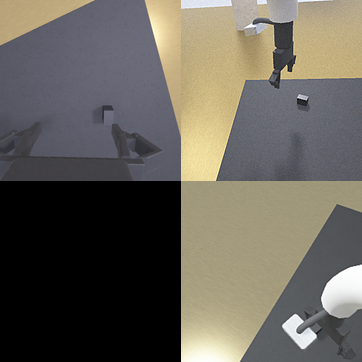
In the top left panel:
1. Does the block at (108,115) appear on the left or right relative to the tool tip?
Right.
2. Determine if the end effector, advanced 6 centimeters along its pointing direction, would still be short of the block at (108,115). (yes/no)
Yes.
